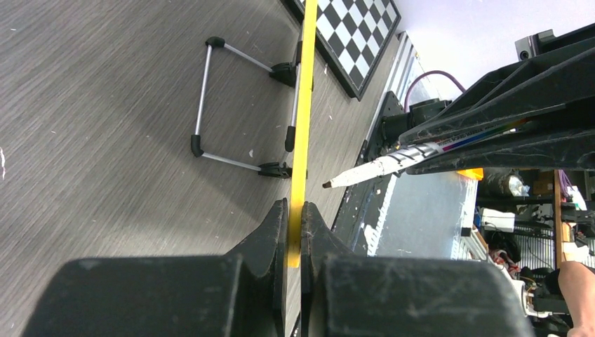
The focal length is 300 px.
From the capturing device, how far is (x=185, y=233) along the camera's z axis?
33.4 cm

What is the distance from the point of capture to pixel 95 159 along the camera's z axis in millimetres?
282

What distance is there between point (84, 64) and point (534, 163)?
1.170ft

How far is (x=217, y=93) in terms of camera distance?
37.9 cm

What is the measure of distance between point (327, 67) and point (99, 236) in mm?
425

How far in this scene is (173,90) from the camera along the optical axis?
1.117ft

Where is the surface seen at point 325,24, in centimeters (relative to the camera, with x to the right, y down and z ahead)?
(4.7, -24.7, 51.1)

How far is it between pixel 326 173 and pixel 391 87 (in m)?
0.318

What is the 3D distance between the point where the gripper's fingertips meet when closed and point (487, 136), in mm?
111

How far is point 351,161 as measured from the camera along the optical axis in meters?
0.558

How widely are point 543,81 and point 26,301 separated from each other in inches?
14.62

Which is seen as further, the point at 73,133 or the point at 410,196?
the point at 410,196

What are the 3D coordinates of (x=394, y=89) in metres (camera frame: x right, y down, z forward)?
(0.227, -0.188, 0.703)

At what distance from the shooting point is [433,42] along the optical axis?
764 mm

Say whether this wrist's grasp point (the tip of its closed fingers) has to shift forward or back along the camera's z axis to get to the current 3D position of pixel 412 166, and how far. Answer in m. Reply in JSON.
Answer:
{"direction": "forward", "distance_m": 0.019}

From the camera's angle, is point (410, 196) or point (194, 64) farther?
point (410, 196)

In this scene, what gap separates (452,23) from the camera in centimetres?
71.0

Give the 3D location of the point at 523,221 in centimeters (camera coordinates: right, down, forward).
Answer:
(222.9, 50.3, 296.0)

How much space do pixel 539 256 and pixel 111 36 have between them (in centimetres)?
363.2

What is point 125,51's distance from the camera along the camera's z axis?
1.014 feet

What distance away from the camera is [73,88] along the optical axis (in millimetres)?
275

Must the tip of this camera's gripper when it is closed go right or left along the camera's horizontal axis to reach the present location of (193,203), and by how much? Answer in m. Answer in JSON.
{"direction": "left", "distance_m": 0.116}

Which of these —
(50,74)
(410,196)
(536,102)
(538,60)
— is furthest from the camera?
(410,196)

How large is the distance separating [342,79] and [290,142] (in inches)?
7.12

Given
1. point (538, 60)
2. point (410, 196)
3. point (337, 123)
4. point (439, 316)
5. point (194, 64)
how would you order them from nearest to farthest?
point (439, 316)
point (538, 60)
point (194, 64)
point (337, 123)
point (410, 196)

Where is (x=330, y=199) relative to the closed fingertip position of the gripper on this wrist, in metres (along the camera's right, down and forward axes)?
(0.057, 0.030, 0.357)

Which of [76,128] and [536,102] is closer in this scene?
[536,102]
